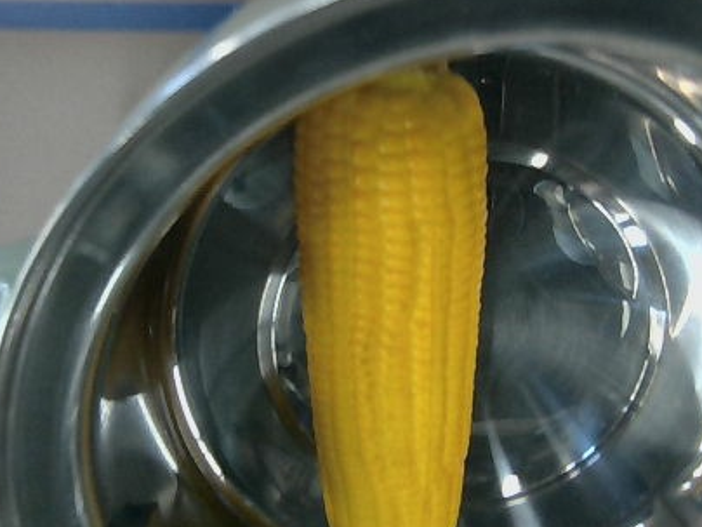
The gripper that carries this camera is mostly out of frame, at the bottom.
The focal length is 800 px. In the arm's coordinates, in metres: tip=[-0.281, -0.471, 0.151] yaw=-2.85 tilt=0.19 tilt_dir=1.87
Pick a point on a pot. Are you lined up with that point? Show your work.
Pot: pixel (605, 400)
Spot straight below the gripper: (385, 388)
Error right in the picture: about 0.079 m
Error up in the picture: about -0.035 m
Picture right, in the arm's axes = (cos(yaw), sin(yaw)) = (cos(-2.85), sin(-2.85)) = (-0.958, -0.287)
Picture up, in the arm's axes = (-sin(yaw), cos(yaw)) = (0.287, -0.958)
Move = error right * picture right + error up * picture up = 0.079 * (-0.958, -0.287) + (-0.035) * (0.287, -0.958) = (-0.086, 0.011) m
New position = tip + move = (-0.281, -0.471) + (-0.086, 0.011) = (-0.367, -0.460) m
Distance to move = sqrt((-0.086)^2 + 0.011^2) = 0.087 m
Lined up (within 0.02 m)? 0.087 >= 0.02, so no
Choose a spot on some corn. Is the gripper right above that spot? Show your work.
Corn: pixel (393, 152)
Spot straight below the gripper: (385, 388)
Error right in the picture: about 0.002 m
Error up in the picture: about 0.064 m
Picture right, in the arm's axes = (cos(yaw), sin(yaw)) = (cos(-2.85), sin(-2.85)) = (-0.958, -0.287)
Picture up, in the arm's axes = (-sin(yaw), cos(yaw)) = (0.287, -0.958)
Move = error right * picture right + error up * picture up = 0.002 * (-0.958, -0.287) + 0.064 * (0.287, -0.958) = (0.016, -0.062) m
New position = tip + move = (-0.281, -0.471) + (0.016, -0.062) = (-0.265, -0.533) m
Distance to move = sqrt(0.016^2 + (-0.062)^2) = 0.064 m
Lined up (within 0.02 m)? 0.064 >= 0.02, so no
